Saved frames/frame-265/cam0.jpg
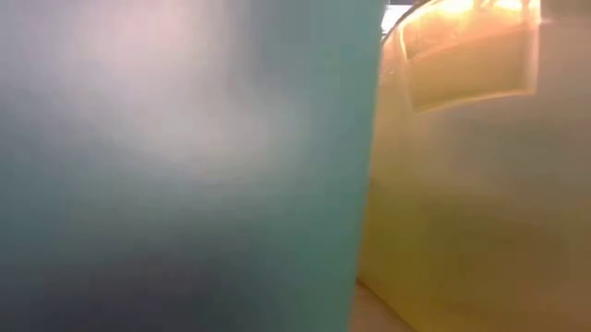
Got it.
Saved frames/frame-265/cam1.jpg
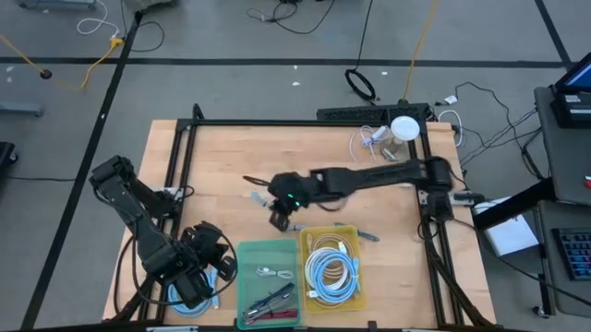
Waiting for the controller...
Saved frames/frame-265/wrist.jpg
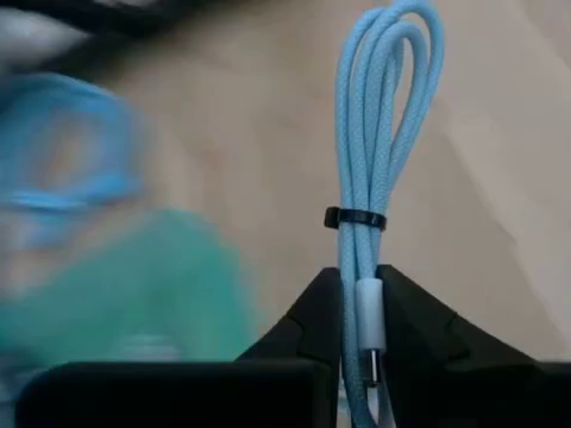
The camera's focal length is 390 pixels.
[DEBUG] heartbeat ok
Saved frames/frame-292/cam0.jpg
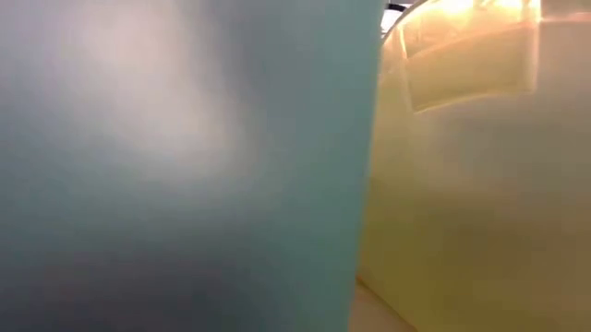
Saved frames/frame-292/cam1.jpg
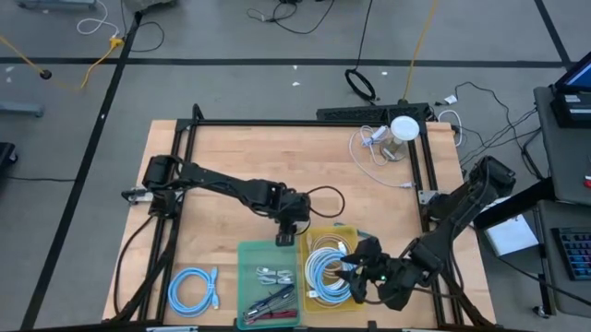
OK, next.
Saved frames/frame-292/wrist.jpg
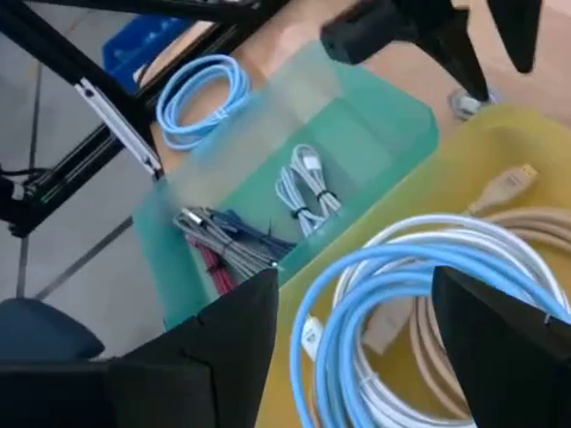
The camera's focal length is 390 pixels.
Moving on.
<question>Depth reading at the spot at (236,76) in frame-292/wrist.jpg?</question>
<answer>Maybe 50.2 centimeters.</answer>
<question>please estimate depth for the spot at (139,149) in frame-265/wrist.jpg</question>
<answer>It's about 33.5 centimeters away.</answer>
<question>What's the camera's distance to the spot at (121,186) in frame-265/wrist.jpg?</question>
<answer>The depth is 32.9 centimeters.</answer>
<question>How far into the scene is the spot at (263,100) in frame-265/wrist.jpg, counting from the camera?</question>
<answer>The spot at (263,100) in frame-265/wrist.jpg sits about 30.5 centimeters away.</answer>
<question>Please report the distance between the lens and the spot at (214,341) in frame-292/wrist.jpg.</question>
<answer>Roughly 6.4 centimeters.</answer>
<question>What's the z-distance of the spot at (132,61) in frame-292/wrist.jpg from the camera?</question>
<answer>Looks like 215.6 centimeters.</answer>
